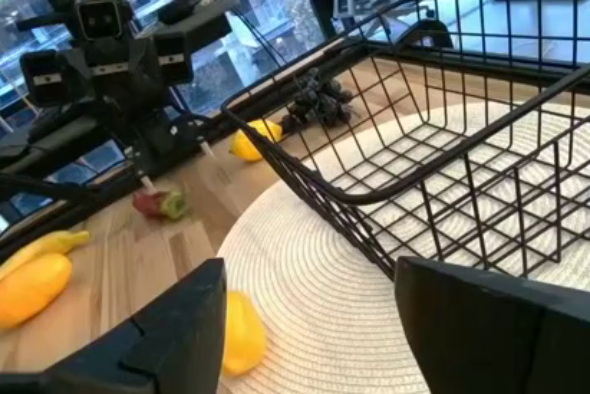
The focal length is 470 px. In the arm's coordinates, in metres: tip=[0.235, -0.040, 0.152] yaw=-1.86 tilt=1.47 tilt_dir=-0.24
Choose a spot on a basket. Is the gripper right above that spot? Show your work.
Basket: pixel (394, 161)
Where the gripper would land: below the picture
Offset right in the picture ≈ 0.050 m
Offset up in the picture ≈ 0.348 m
Picture right, in the arm's axes = (cos(yaw), sin(yaw)) = (cos(-1.86), sin(-1.86)) = (-0.285, -0.958)
Picture up, in the arm's axes = (-sin(yaw), cos(yaw)) = (0.958, -0.285)
Move = offset right · picture right + offset up · picture up = 0.050 · (-0.285, -0.958) + 0.348 · (0.958, -0.285) = (0.319, -0.147) m
Target = tip + move = (0.235, -0.040) + (0.319, -0.147) = (0.554, -0.187) m
Distance to move = √(0.319² + (-0.147)²) = 0.351 m
Lined up (within 0.02 m)? 0.351 ≥ 0.02, so no
